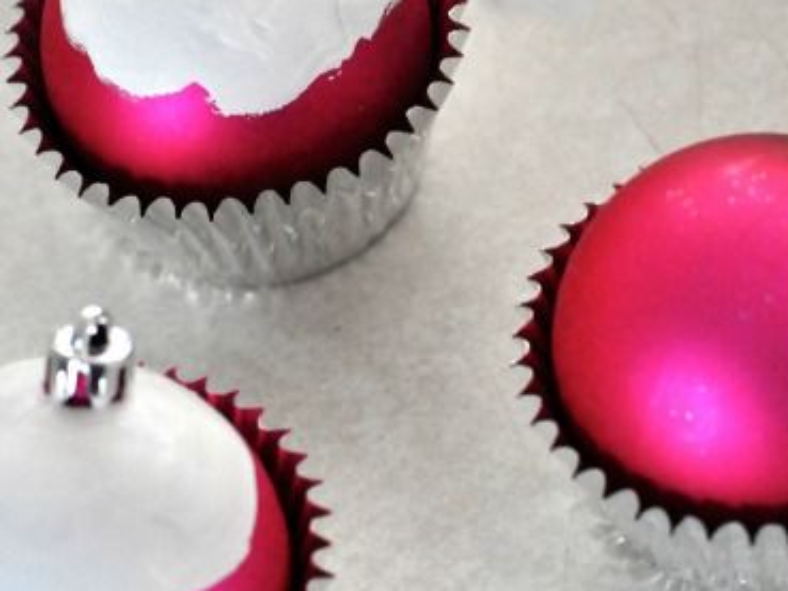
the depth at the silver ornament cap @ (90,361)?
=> 63.7 cm.
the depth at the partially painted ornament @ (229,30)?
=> 69.7 cm.
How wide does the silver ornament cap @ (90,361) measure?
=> 1.4 cm.
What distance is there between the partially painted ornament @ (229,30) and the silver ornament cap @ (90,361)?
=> 8.2 cm.
